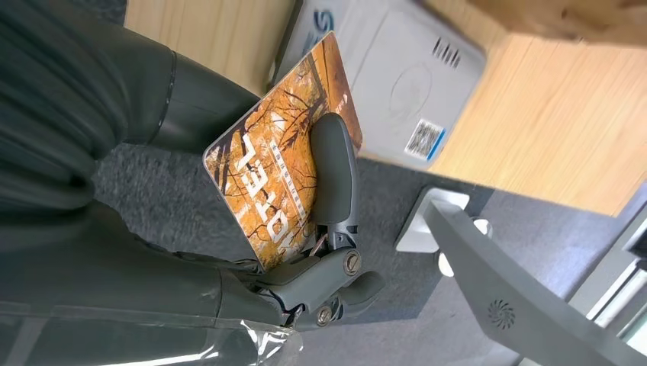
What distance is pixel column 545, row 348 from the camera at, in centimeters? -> The camera is 114.2 cm from pixel column 545, row 348.
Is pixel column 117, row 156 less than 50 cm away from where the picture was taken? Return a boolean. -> False
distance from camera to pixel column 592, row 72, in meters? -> That's 0.331 m.
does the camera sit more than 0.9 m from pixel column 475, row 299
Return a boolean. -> True
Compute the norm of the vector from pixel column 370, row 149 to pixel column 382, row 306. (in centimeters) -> About 206.2 cm, straight-line.
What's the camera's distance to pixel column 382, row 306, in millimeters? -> I'd say 2095 mm.
